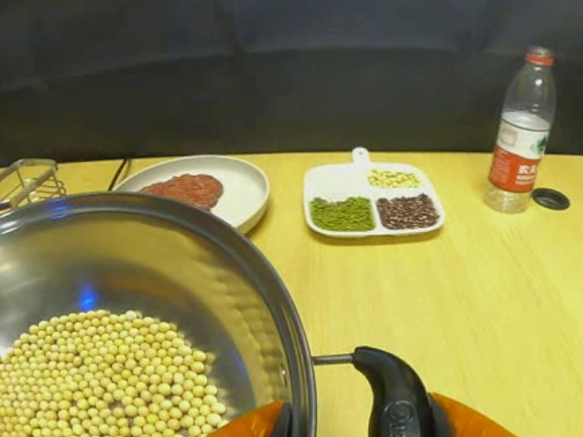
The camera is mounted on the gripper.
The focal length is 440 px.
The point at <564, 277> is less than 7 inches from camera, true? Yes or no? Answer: no
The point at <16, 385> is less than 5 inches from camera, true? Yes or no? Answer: no
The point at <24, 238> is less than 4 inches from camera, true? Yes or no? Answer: no
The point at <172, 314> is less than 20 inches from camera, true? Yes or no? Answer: yes
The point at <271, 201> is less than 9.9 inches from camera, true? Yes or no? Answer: no
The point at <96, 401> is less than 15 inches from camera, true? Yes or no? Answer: yes
